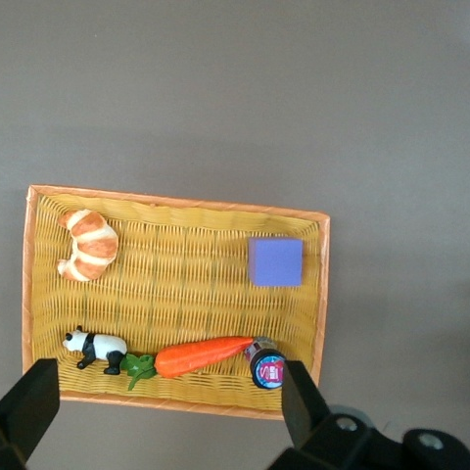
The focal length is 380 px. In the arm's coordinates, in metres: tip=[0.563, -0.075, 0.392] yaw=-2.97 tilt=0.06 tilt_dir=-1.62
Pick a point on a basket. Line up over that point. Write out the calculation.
Basket: pixel (174, 288)
Going straight down, the gripper lands at: (184, 272)
Offset right in the image ~ -0.015 m
Offset up in the image ~ -0.022 m
Image right, in the arm's axes = (cos(yaw), sin(yaw)) = (cos(-2.97), sin(-2.97)) = (-0.985, -0.171)
Image up, in the arm's axes = (-sin(yaw), cos(yaw)) = (0.171, -0.985)
Move = offset right * image right + offset up * image up = -0.015 * (-0.985, -0.171) + (-0.022) * (0.171, -0.985) = (0.011, 0.024) m
Target = tip + move = (0.563, -0.075) + (0.011, 0.024) = (0.574, -0.051) m
Distance to move = sqrt(0.011**2 + 0.024**2) = 0.026 m
Lined up already (within 0.02 m)? 0.026 >= 0.02, so no
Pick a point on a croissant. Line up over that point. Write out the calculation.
Croissant: pixel (94, 239)
Going straight down, the gripper lands at: (184, 272)
Offset right in the image ~ -0.118 m
Offset up in the image ~ 0.054 m
Image right, in the arm's axes = (cos(yaw), sin(yaw)) = (cos(-2.97), sin(-2.97)) = (-0.985, -0.171)
Image up, in the arm's axes = (-sin(yaw), cos(yaw)) = (0.171, -0.985)
Move = offset right * image right + offset up * image up = -0.118 * (-0.985, -0.171) + 0.054 * (0.171, -0.985) = (0.125, -0.033) m
Target = tip + move = (0.563, -0.075) + (0.125, -0.033) = (0.688, -0.108) m
Distance to move = sqrt(0.125**2 + (-0.033)**2) = 0.129 m
Lined up already (within 0.02 m)? 0.129 >= 0.02, so no
